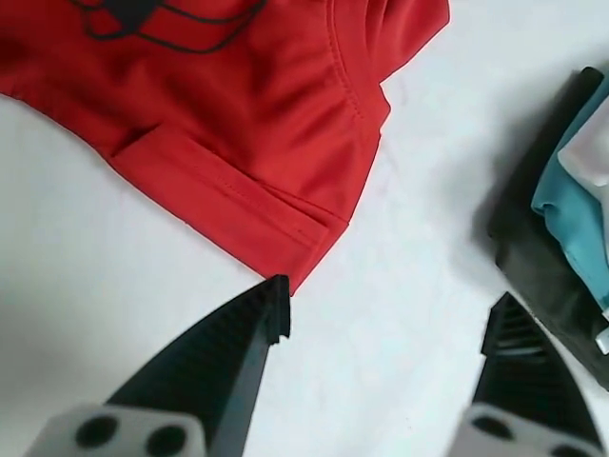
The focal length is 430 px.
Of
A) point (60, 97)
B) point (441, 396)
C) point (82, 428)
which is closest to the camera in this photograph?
point (82, 428)

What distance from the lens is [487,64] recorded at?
0.274 meters

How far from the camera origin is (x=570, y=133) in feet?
0.836

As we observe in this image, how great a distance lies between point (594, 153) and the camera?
8.53 inches

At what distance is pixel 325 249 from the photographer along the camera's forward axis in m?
0.252

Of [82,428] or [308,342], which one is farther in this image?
[308,342]

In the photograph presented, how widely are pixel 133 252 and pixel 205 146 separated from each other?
0.234 ft

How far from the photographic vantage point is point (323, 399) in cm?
25.8

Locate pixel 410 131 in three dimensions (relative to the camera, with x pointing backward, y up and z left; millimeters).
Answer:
(-265, 60, -59)

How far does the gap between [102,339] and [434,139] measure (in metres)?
0.226

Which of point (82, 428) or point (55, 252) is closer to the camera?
point (82, 428)

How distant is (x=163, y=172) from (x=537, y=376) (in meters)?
0.198

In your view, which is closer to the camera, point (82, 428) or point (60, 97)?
point (82, 428)

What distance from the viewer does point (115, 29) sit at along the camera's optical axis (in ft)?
0.739

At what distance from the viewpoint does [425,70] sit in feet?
0.876

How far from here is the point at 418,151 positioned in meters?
0.266

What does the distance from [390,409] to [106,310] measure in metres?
0.176

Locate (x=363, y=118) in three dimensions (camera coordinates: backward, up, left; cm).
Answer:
(-24.6, 6.3, -2.7)

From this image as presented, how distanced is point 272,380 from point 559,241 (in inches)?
7.00

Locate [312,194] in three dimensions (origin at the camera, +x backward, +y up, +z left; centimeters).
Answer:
(-24.5, 2.0, 0.1)

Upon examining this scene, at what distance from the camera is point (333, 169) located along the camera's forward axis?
0.244m

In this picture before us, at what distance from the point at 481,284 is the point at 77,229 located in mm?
240

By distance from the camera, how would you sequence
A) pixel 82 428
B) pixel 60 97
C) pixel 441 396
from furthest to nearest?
pixel 441 396 → pixel 60 97 → pixel 82 428
